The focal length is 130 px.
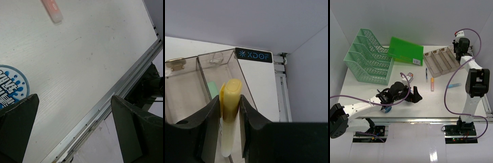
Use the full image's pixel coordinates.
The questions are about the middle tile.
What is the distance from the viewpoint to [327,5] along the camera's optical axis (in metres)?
0.268

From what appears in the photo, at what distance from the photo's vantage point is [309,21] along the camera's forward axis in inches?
11.94

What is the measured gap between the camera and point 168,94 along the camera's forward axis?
26.3 centimetres

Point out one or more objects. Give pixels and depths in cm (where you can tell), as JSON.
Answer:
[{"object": "clear tray", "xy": [204, 72]}, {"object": "yellow highlighter", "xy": [231, 91], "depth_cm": 11.1}]

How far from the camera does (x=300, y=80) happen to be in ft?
1.246

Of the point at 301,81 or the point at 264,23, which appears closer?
the point at 264,23

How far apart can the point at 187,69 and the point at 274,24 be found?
0.218 meters

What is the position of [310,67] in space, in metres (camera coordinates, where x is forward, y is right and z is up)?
(0.353, 0.163, 0.037)

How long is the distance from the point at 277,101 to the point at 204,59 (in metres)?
0.214

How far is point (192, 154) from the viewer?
0.192ft

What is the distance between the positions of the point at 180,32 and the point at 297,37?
11.53 inches

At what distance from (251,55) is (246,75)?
66 mm

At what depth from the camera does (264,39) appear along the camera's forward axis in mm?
353

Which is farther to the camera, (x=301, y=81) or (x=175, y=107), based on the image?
(x=301, y=81)

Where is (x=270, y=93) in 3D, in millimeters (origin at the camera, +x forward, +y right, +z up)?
(356, 62, -31)

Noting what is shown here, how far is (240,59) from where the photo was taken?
1.164 feet

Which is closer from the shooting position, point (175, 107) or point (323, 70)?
point (175, 107)

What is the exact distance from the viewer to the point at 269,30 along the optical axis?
12.67 inches
